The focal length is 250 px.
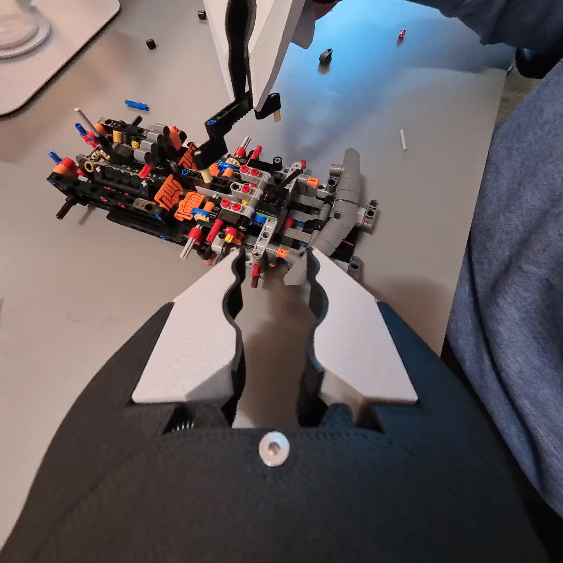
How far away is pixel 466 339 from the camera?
0.20 meters

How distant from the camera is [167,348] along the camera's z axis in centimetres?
7.4

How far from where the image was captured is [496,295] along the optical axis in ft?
0.59

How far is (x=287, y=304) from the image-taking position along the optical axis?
0.18m

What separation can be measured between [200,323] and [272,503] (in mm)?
53

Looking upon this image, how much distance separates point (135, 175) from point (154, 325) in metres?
0.15

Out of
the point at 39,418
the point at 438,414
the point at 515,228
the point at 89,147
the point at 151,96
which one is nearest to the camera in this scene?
the point at 438,414

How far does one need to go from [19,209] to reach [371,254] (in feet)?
0.98

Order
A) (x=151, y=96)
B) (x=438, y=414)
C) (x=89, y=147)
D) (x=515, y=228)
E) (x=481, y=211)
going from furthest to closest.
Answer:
(x=151, y=96) → (x=89, y=147) → (x=481, y=211) → (x=515, y=228) → (x=438, y=414)

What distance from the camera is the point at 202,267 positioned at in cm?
19.1

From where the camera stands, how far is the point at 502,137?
218 mm

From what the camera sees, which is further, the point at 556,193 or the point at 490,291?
the point at 490,291

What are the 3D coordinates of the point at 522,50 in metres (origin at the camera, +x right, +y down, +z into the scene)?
(0.241, -0.232, 0.250)

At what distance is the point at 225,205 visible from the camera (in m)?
0.17

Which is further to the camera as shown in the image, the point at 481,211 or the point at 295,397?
the point at 481,211

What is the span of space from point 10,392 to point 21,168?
19.8 cm

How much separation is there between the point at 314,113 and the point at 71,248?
0.25 m

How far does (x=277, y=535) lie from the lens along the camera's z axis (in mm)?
40

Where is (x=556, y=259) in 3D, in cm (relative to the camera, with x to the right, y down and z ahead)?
(16.3, -1.3, 15.1)

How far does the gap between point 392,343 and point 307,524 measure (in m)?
0.05

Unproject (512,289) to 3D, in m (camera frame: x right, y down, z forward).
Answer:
(0.156, 0.005, 0.172)

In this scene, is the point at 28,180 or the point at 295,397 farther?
the point at 28,180

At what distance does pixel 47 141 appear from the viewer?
0.23 meters
